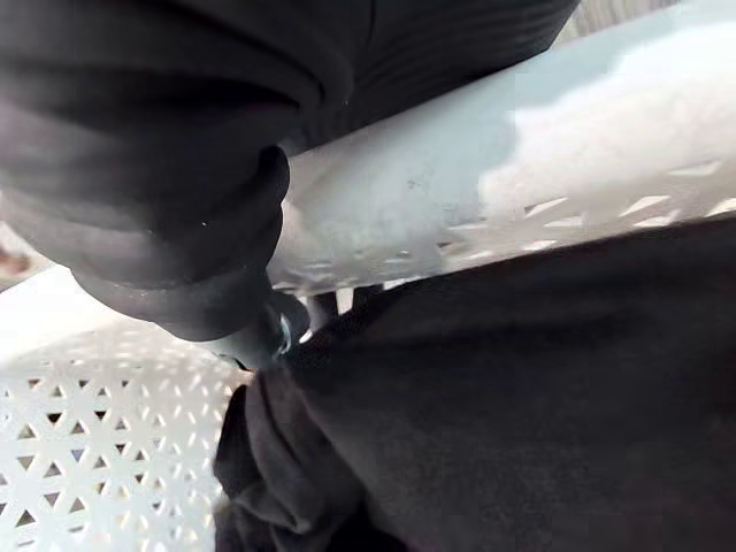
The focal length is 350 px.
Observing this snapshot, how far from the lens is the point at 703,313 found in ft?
0.292

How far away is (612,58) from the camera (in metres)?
0.065

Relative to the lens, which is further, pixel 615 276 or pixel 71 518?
pixel 71 518

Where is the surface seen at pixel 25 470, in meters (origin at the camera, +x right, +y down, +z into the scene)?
(-0.145, 0.079, 0.148)

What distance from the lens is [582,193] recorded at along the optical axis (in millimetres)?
76

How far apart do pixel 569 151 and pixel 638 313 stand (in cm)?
5.3

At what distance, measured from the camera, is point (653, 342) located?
0.299 feet

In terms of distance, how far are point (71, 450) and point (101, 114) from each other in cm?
19.0

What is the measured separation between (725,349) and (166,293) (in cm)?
12.8

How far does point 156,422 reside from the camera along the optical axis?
0.643 feet

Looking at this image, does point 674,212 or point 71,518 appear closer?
point 674,212

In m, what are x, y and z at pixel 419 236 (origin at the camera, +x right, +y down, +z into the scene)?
(0.015, -0.013, 0.086)

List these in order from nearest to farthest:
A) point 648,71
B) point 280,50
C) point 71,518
point 280,50, point 648,71, point 71,518

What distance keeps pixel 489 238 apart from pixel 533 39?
0.147 ft

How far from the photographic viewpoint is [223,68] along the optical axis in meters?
0.042

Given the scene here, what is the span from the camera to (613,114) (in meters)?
0.068

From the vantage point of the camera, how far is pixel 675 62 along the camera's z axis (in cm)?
6.3

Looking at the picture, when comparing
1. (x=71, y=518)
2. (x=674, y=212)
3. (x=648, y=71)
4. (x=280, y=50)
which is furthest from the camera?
(x=71, y=518)

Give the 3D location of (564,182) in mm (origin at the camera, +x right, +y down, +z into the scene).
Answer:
(44, -23, 75)

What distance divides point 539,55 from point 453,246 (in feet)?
0.144

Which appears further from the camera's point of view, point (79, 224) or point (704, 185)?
point (704, 185)

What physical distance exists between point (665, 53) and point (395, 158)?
5.4cm

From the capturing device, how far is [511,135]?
0.235 feet
